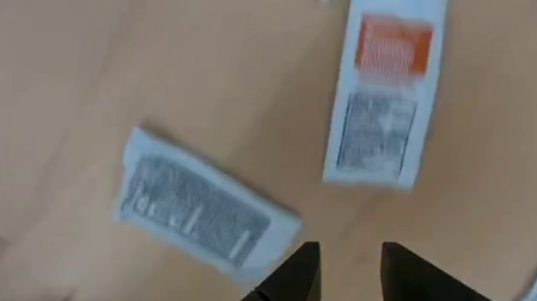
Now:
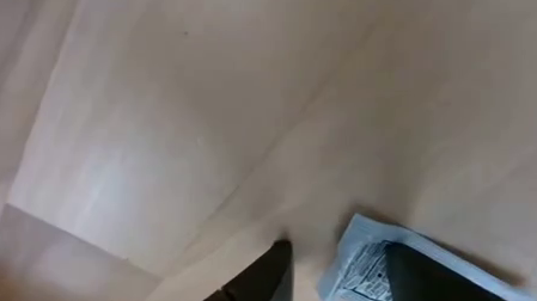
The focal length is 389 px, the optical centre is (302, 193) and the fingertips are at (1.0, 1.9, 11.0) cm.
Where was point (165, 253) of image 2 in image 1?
[10, 214]
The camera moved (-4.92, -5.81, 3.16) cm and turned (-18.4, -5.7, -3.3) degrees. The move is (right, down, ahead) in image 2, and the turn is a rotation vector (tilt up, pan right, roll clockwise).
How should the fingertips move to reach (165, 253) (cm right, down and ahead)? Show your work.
In image 1: (10, 214)
Lens distortion: small
Without the rotation = (10, 214) rotated by (18.4, 5.7, 3.3) degrees = (59, 74)
Shift in y = 74 - 253 = -179 px
Pixels from centre = 74 - 193 = -119 px
Depth = (focal length × move down - pixels from centre × move ahead) / shift = (389 × (-5.81) - (-119) × 3.16) / (-179) = (-2260.09 - (-376.04)) / (-179) = -1884.05 / (-179) = 10.5 cm
Right of the camera = (x - centre x) × depth / focal length = (165 - 302) × 10.5 / 389 = -3.7 cm
Down from the camera = (y - centre y) × depth / focal length = (253 - 193) × 10.5 / 389 = 1.6 cm
Offset = (right, down, depth) - fingertips = (-3.7, 1.6, 10.5) - (1.0, 1.9, 11.0) = (-4.7, -0.3, -0.5) cm
Between the fingers? maybe
